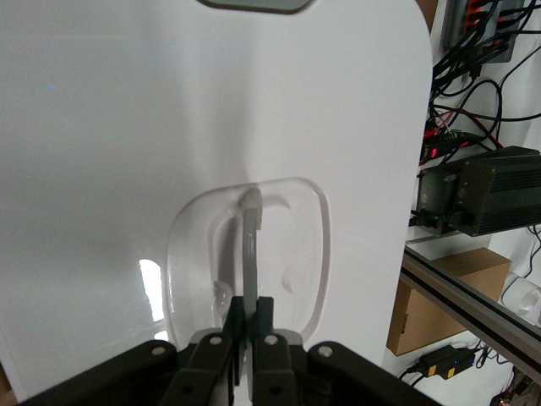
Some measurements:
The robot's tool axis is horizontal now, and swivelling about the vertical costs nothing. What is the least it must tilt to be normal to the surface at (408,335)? Approx. 89 degrees.
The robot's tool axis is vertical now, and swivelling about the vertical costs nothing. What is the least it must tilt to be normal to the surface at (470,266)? Approx. 87 degrees.
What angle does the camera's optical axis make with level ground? Approx. 62 degrees.
